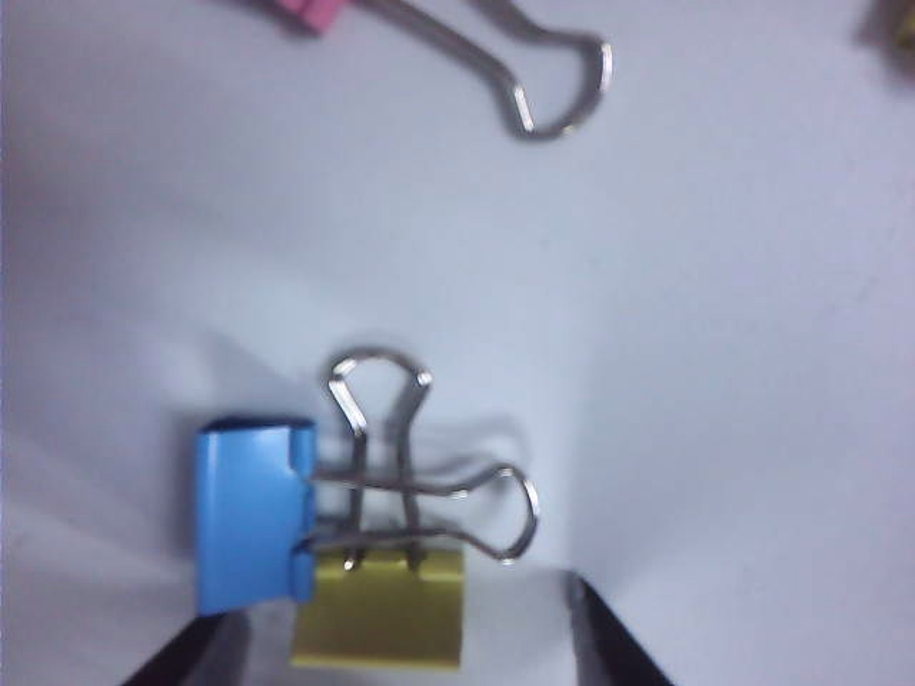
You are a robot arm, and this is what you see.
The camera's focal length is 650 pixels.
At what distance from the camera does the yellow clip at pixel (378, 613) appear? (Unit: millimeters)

97 mm

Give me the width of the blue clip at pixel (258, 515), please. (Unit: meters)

0.016 m

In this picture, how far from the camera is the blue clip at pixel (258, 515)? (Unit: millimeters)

92 mm

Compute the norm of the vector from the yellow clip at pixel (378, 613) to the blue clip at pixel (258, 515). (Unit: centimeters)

2.3 cm

